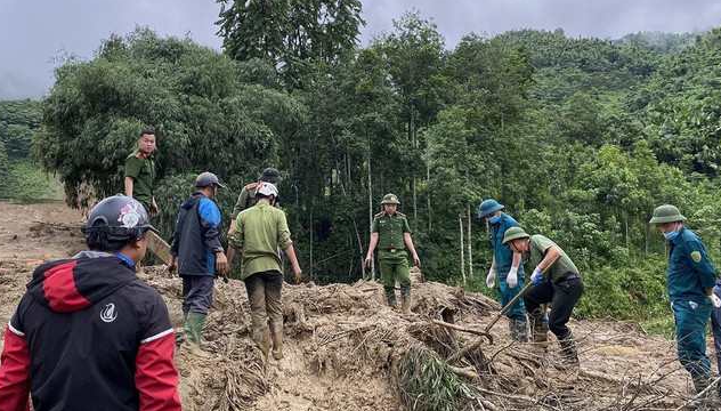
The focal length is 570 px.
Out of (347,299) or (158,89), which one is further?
(158,89)

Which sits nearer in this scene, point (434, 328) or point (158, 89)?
point (434, 328)

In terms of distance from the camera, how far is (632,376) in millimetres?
4902

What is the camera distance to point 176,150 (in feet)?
44.2

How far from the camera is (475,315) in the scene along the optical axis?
895cm

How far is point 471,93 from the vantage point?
18641 millimetres

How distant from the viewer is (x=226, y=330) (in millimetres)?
5129

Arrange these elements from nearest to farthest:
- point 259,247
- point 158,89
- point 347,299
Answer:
point 259,247
point 347,299
point 158,89

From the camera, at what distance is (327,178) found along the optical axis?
845 inches

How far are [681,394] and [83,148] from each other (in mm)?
13041

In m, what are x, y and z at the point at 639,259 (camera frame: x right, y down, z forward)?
(9.02, 1.75, 18.28)

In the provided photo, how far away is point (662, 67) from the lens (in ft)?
159

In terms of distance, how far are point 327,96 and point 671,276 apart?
1533cm

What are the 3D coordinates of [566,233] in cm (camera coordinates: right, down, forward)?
(583, 79, 1602)

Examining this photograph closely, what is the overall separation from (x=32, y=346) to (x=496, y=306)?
28.1 ft

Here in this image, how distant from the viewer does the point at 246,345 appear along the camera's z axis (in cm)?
478

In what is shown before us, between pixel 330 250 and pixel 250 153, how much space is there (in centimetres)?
620

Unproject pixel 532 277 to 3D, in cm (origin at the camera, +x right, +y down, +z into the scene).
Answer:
(159, 67, 523)

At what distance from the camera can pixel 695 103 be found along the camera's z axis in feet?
93.8

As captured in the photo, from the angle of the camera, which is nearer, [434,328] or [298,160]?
[434,328]

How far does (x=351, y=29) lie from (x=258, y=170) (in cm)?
1101

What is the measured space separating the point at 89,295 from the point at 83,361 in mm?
204

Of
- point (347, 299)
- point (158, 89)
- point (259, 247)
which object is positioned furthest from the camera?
point (158, 89)
